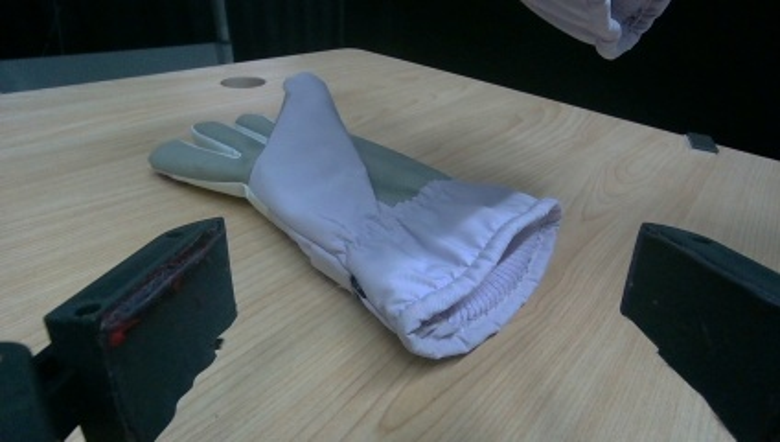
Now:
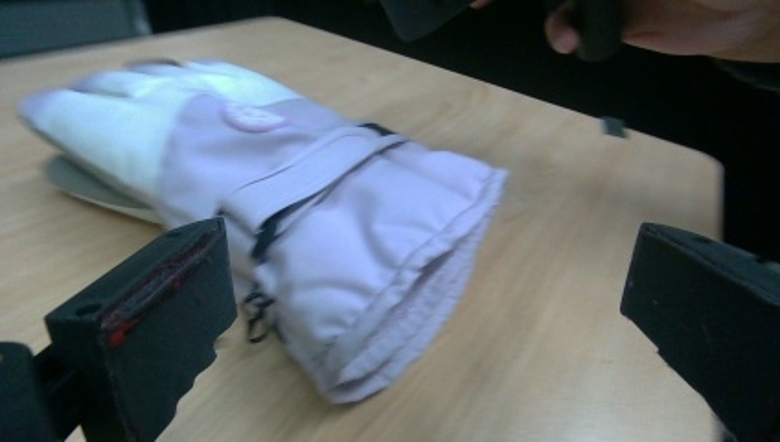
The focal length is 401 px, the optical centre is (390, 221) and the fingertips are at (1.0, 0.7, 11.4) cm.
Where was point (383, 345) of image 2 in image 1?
[461, 316]
